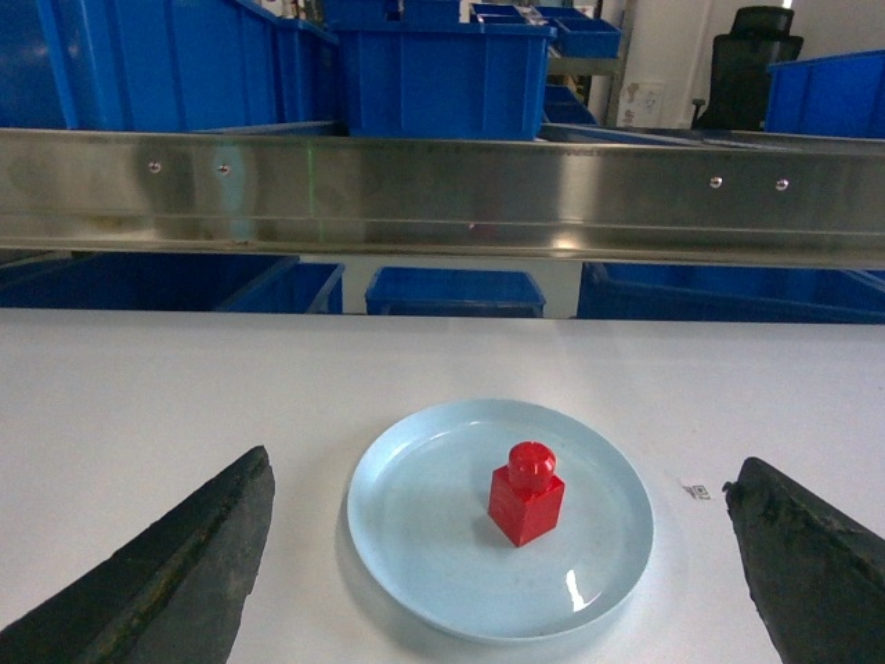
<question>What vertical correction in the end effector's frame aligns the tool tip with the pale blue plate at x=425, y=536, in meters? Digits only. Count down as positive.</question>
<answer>0.191</answer>
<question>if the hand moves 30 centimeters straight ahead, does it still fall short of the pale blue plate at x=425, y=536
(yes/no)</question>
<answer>no</answer>
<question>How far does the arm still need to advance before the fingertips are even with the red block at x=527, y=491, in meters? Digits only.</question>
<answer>0.147</answer>
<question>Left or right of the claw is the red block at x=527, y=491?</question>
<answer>right</answer>
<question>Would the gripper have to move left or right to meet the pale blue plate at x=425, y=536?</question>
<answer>left</answer>
